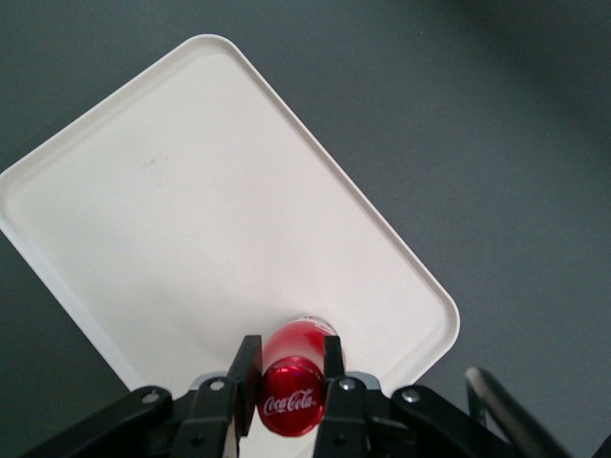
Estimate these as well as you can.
Input: Could you check if pixel (x=79, y=89) is closer to the camera than 17 cm? Format: JSON
Output: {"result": false}
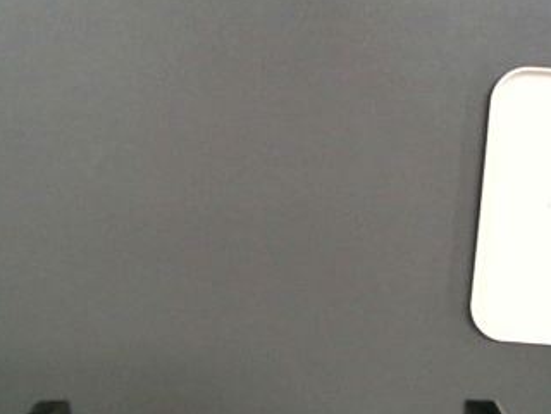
Input: Could you check if pixel (x=111, y=181) is closer to the camera than 30 cm? Format: JSON
Output: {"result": false}
